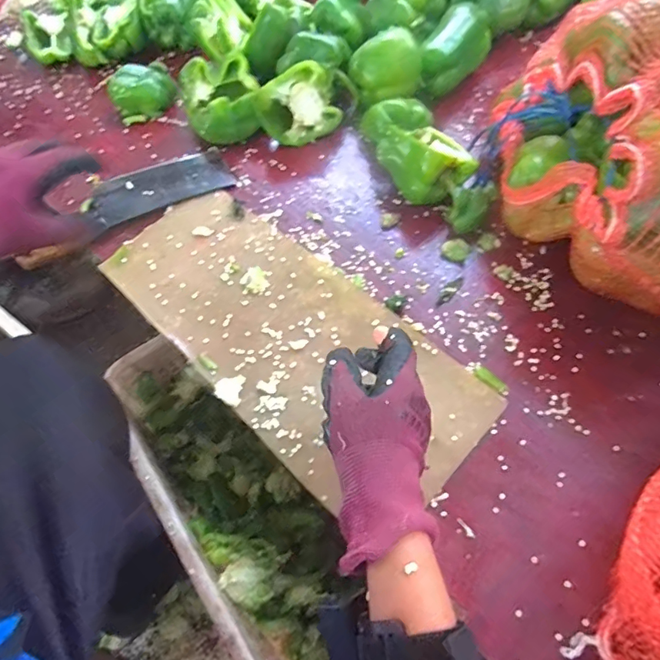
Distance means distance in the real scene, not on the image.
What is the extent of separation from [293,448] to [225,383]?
9.1 cm

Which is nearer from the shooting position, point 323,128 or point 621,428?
point 621,428

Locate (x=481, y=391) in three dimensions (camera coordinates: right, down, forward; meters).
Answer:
(0.145, 0.058, 0.463)

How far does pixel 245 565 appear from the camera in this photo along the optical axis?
0.496 metres

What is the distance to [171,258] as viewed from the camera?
55.0 centimetres

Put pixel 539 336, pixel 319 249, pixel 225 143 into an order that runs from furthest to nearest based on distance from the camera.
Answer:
pixel 225 143, pixel 319 249, pixel 539 336

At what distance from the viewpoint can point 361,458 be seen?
303 mm

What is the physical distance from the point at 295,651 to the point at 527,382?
39.0cm

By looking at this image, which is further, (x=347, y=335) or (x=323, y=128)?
(x=323, y=128)

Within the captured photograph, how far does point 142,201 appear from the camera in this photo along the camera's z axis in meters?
0.578

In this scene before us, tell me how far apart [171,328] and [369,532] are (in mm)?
319

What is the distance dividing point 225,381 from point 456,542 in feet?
0.825

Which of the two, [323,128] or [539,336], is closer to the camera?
[539,336]

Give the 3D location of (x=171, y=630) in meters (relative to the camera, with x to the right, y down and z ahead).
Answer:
(-0.220, 0.419, 0.678)

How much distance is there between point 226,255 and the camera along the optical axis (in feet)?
1.796

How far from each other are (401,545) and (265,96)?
1.683 feet

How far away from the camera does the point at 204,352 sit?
0.492 meters

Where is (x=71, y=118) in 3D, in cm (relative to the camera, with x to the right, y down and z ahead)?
(-34.9, -28.6, 65.8)

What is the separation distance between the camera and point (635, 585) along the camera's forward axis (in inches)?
13.08

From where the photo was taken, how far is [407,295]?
51.6cm

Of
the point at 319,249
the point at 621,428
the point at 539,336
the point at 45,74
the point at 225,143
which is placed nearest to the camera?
the point at 621,428

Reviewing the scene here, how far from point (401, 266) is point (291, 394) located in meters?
0.187

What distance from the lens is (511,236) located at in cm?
54.5
